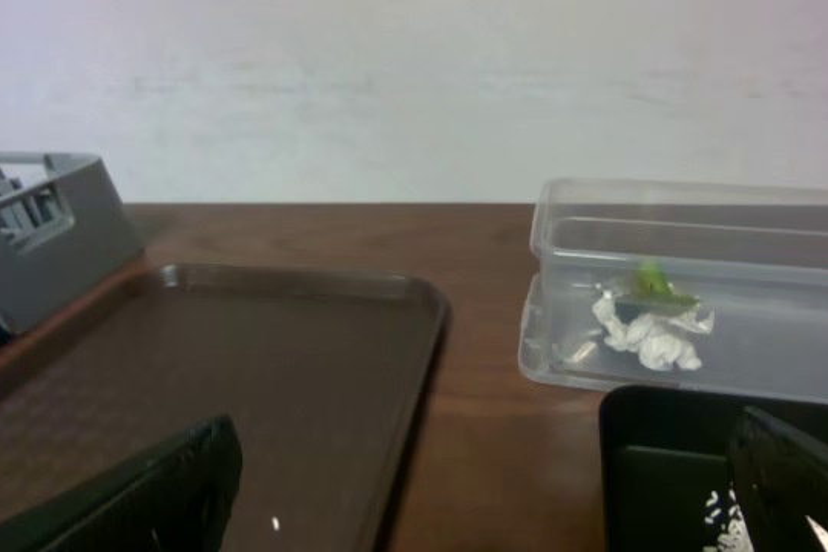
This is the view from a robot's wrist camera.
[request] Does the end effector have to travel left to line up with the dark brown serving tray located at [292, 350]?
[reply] Yes
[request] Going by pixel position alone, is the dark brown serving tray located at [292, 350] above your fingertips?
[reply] Yes.
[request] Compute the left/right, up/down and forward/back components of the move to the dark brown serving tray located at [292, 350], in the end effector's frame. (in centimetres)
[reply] Go 13.8 centimetres left, 13.6 centimetres down and 24.4 centimetres forward.
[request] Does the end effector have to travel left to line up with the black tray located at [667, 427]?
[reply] No
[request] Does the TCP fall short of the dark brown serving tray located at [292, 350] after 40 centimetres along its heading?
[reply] No
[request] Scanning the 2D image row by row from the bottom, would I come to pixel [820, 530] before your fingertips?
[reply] Yes.
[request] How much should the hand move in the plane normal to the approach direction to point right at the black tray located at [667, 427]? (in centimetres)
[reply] In the gripper frame, pointing the fingers straight at the black tray located at [667, 427] calls for a shift of 11.1 centimetres right and 12.8 centimetres down.
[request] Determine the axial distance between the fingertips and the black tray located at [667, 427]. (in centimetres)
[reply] About 15.3 centimetres along the axis.
